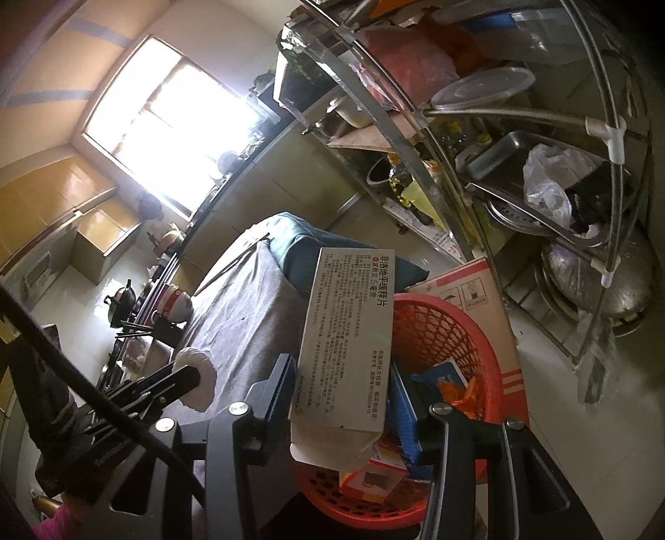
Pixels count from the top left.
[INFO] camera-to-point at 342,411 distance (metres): 0.103
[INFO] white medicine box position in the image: 347,345
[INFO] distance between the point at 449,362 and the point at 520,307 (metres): 0.500
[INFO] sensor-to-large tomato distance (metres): No large tomato in view.
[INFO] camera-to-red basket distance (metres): 0.237
